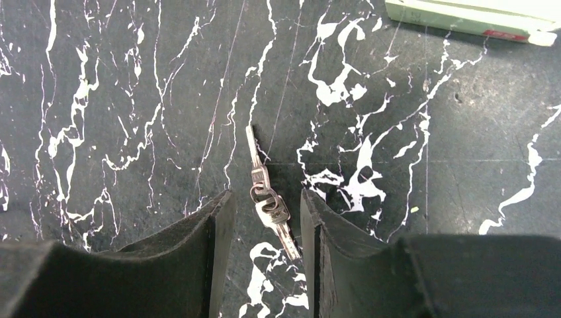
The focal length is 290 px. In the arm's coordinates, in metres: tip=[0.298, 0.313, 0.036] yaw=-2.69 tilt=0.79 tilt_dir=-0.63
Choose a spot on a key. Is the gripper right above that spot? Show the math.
Key: pixel (254, 159)
Spot straight below the gripper: (282, 185)
Offset right in the picture: about -0.016 m
Offset up in the picture: about 0.015 m
Picture right, in the arm's axes = (cos(yaw), sin(yaw)) = (cos(-2.69), sin(-2.69)) = (-0.900, -0.436)
Picture up, in the arm's axes = (-sin(yaw), cos(yaw)) = (0.436, -0.900)
Move = offset right * picture right + offset up * picture up = -0.016 * (-0.900, -0.436) + 0.015 * (0.436, -0.900) = (0.021, -0.007) m
New position = tip + move = (0.298, 0.313) + (0.021, -0.007) = (0.319, 0.306) m
Distance to move = sqrt(0.021^2 + (-0.007)^2) = 0.022 m
Lined up (within 0.02 m)? 0.022 >= 0.02, so no
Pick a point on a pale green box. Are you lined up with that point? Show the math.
Pale green box: pixel (476, 16)
Spot straight below the gripper: (282, 185)
Offset right in the picture: about 0.084 m
Offset up in the picture: about 0.074 m
Picture right, in the arm's axes = (cos(yaw), sin(yaw)) = (cos(-2.69), sin(-2.69)) = (-0.900, -0.436)
Picture up, in the arm's axes = (-sin(yaw), cos(yaw)) = (0.436, -0.900)
Move = offset right * picture right + offset up * picture up = 0.084 * (-0.900, -0.436) + 0.074 * (0.436, -0.900) = (-0.043, -0.103) m
New position = tip + move = (0.298, 0.313) + (-0.043, -0.103) = (0.255, 0.210) m
Distance to move = sqrt((-0.043)^2 + (-0.103)^2) = 0.112 m
Lined up (within 0.02 m)? 0.112 >= 0.02, so no
